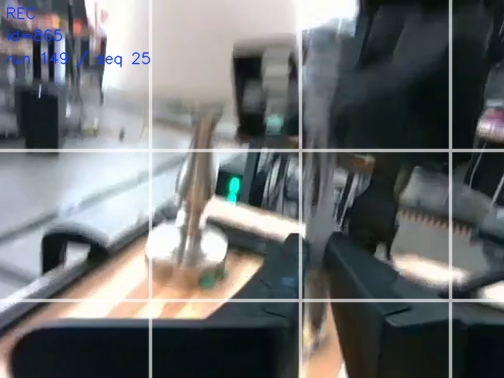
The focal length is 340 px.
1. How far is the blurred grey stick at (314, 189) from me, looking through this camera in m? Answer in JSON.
{"value_m": 0.10}
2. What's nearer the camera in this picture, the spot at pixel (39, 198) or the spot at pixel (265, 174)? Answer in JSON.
{"value": "spot at pixel (265, 174)"}
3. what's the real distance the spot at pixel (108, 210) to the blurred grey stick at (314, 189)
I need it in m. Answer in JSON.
{"value_m": 2.65}
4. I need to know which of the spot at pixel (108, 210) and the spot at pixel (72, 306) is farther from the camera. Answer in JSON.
{"value": "spot at pixel (108, 210)"}
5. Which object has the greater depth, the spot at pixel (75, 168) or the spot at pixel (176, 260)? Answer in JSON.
{"value": "spot at pixel (75, 168)"}
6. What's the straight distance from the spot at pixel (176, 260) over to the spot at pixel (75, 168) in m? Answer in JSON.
{"value_m": 3.01}
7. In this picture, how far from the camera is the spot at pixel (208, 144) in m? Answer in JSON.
{"value_m": 0.49}
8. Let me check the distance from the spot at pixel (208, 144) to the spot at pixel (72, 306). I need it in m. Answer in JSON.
{"value_m": 0.27}
